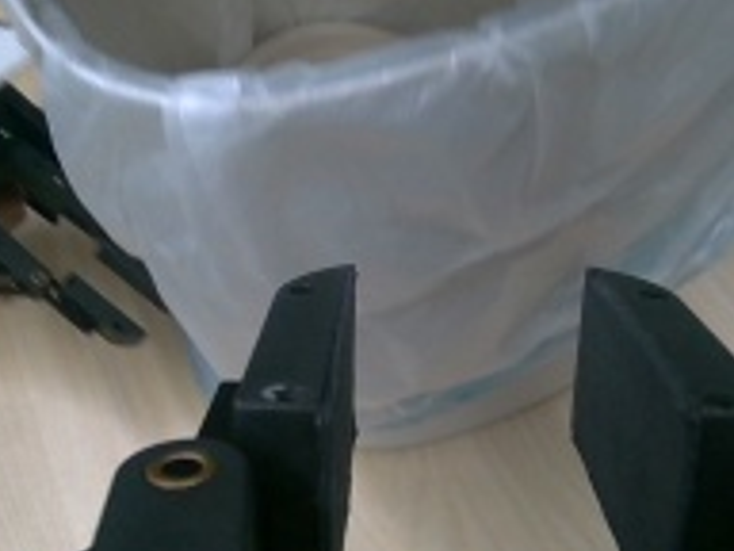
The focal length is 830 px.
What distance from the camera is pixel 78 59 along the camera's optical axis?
16.7 cm

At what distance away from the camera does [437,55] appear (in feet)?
0.51

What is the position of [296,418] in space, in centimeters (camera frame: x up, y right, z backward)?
(-1.3, -0.6, -7.3)

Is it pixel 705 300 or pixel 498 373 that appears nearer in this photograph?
pixel 498 373

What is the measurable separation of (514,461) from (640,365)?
290mm

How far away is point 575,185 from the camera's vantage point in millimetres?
195

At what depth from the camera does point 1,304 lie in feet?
1.41

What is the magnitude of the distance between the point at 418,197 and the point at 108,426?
265 millimetres

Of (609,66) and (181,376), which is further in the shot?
(181,376)

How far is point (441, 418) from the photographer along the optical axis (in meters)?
0.34

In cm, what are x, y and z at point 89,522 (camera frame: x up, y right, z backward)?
(-10.9, -12.2, -36.8)

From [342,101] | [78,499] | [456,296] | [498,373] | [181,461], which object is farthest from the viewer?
[78,499]

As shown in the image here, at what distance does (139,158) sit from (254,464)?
112 mm

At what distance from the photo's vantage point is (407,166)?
169 mm

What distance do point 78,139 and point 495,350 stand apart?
0.14 meters

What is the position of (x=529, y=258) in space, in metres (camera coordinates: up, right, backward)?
(0.005, 0.043, -0.217)

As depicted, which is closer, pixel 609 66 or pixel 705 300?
pixel 609 66

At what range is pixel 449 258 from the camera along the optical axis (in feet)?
0.66

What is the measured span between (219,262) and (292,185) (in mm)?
31

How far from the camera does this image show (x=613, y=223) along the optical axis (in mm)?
223

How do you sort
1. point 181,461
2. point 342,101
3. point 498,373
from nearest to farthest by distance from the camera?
1. point 181,461
2. point 342,101
3. point 498,373

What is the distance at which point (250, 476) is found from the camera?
69 mm

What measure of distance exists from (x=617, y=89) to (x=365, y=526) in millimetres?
239
